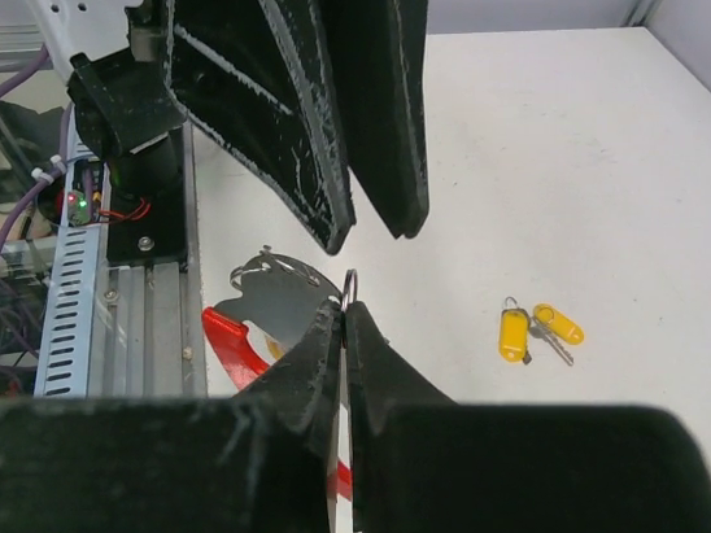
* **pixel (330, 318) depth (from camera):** 5.0 in
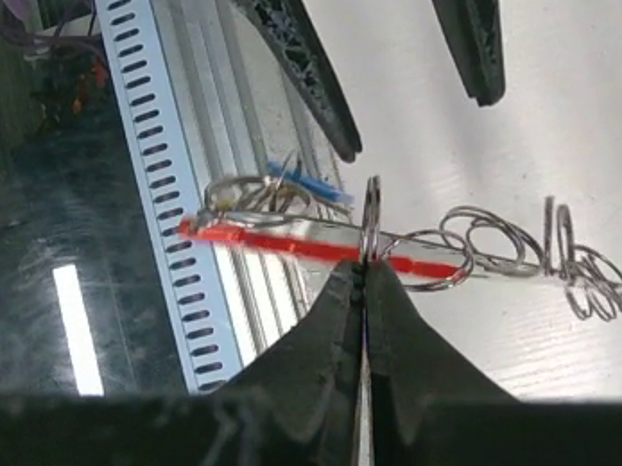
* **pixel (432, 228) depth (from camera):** 16.0 in
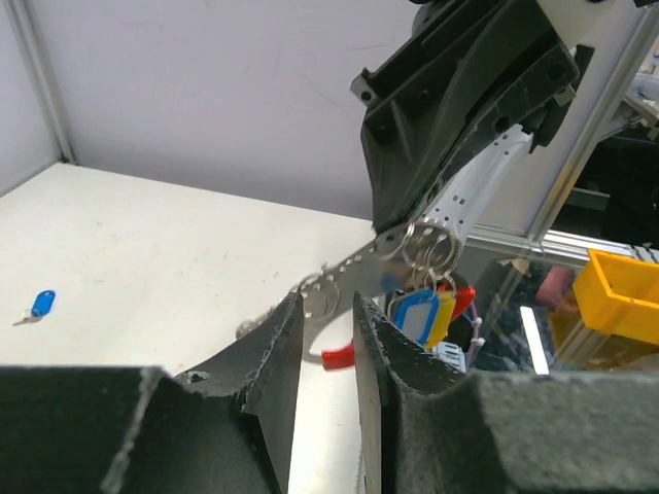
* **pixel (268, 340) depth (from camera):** 3.8 in
